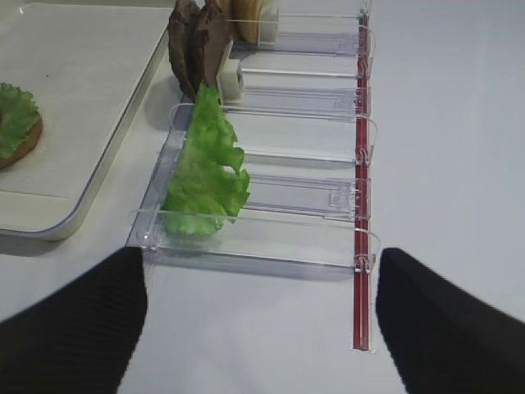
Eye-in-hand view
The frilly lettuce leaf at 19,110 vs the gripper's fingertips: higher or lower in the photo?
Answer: higher
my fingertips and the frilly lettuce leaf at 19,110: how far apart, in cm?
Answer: 36.9
